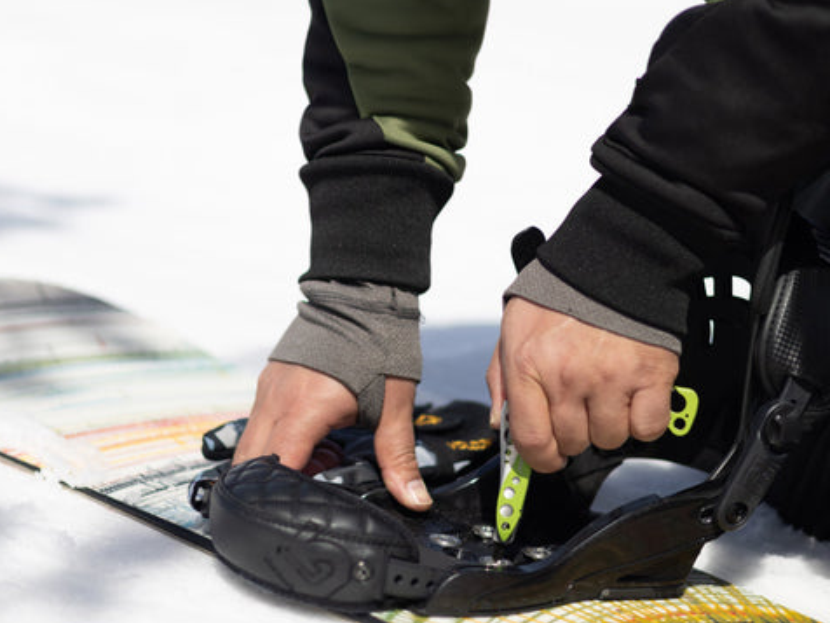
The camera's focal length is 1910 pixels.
A straight line from the black fleece cuff located at 623,260 to the gray fingerless glove located at 356,339 would be 18.6 cm long.
The z-distance from the camera to the knitted glove cuff located at 583,308 is 102.7 cm.
The distance from the camera to the black fleece cuff located at 623,260 is 102.4 cm.
